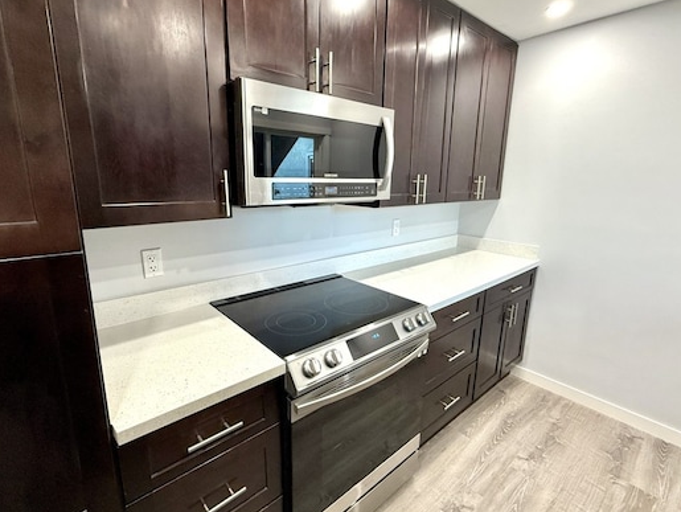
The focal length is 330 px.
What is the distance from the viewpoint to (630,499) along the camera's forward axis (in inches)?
65.7

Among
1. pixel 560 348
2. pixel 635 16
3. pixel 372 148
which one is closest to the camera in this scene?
pixel 372 148

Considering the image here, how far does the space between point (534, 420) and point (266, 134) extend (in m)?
2.38

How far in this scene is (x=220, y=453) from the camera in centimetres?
97

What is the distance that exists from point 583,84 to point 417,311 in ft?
6.08

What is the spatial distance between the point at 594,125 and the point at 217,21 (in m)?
2.21

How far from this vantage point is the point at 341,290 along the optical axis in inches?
66.9

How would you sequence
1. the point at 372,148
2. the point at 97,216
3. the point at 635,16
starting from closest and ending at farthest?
the point at 97,216
the point at 372,148
the point at 635,16

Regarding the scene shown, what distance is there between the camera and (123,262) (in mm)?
1252

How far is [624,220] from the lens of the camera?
2.01 metres

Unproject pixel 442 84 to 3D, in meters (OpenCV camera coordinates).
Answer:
(0.56, -0.95, 1.81)

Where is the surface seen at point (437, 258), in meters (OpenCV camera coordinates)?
(0.71, 0.02, 2.42)

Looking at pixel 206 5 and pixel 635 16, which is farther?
pixel 635 16

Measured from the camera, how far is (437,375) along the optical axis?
1768 millimetres

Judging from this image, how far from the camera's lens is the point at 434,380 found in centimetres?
177

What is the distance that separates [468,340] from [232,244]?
1.45 m

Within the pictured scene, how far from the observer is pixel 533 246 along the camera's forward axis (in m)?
2.40

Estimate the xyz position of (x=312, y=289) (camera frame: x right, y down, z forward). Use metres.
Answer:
(-0.15, 0.17, 1.71)

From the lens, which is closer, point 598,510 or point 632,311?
point 598,510

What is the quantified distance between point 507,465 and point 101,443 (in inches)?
77.6

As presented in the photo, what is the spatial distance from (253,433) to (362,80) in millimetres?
1434

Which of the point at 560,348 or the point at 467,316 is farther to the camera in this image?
the point at 560,348

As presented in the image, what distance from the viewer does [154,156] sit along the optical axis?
0.96m
